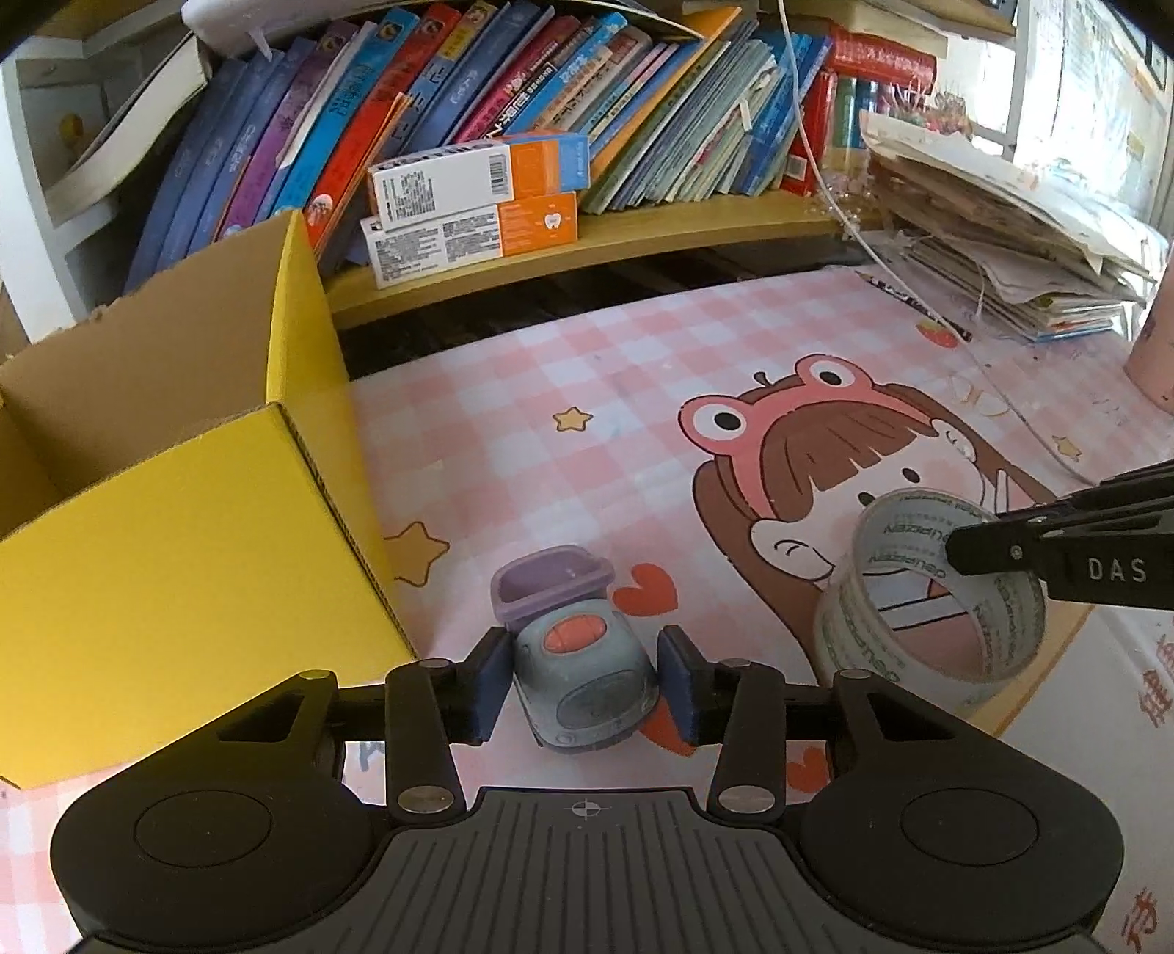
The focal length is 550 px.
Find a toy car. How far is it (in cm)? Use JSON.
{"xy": [584, 665], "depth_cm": 13.0}
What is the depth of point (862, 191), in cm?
44.5
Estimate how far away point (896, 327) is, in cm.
35.4
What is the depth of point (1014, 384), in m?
0.308
